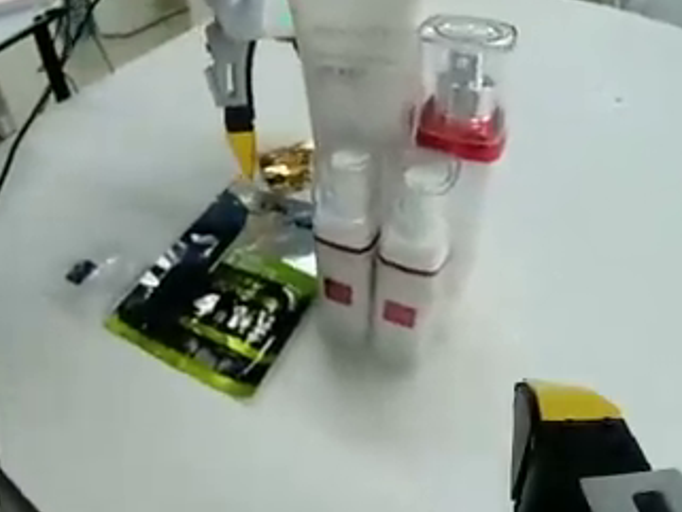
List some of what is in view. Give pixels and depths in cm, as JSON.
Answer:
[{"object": "gold sachet", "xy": [281, 171], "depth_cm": 37.5}, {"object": "red collar", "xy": [462, 117], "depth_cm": 17.0}, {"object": "green sachet", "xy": [217, 287], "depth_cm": 28.1}, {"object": "white tube", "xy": [355, 64], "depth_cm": 17.5}]

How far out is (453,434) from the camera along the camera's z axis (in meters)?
0.213

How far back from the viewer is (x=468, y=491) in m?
0.191

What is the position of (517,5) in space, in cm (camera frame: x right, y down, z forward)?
(38.9, -48.9, 77.5)

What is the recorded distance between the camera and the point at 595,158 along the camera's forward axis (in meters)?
0.378

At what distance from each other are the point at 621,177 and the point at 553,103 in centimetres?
14.4

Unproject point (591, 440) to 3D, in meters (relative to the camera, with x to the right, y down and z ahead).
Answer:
(0.056, 0.041, 0.082)

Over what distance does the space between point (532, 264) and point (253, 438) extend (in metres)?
0.207

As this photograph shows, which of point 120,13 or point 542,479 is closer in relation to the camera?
point 542,479

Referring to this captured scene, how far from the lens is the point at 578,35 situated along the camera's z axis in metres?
0.642

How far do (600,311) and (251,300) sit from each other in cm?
22.6

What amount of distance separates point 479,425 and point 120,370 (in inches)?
8.00

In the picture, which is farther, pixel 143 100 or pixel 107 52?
pixel 107 52

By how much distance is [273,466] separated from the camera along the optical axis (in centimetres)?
20.4

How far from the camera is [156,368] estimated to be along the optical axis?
0.791 ft

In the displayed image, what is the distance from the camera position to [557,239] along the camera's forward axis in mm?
307

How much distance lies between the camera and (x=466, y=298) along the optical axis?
0.275 metres

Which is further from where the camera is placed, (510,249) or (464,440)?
(510,249)
